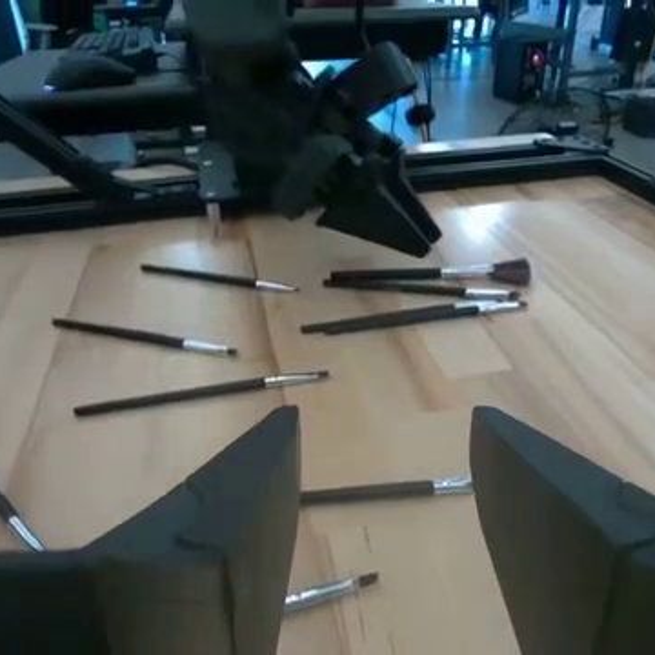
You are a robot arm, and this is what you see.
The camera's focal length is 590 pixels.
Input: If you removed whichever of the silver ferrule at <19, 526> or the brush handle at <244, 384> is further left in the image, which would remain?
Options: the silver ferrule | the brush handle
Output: the brush handle
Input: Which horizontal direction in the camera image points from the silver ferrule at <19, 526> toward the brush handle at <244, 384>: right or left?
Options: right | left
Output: right
